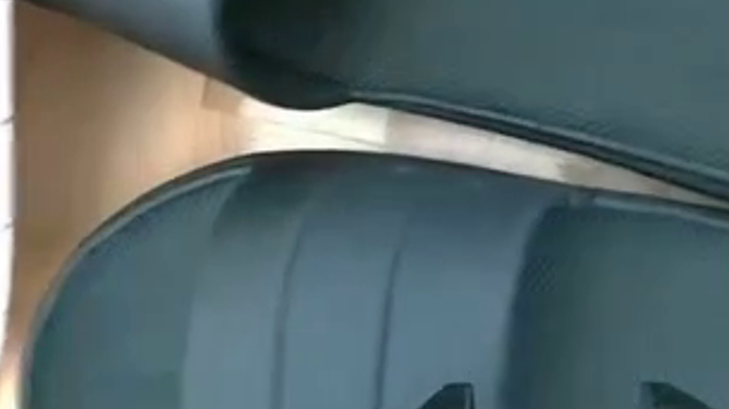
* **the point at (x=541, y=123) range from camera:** 15 centimetres
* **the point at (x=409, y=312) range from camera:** 14 centimetres
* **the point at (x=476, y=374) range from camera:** 13 centimetres
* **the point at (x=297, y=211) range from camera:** 15 centimetres
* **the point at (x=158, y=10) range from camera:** 14 centimetres
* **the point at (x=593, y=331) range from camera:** 14 centimetres
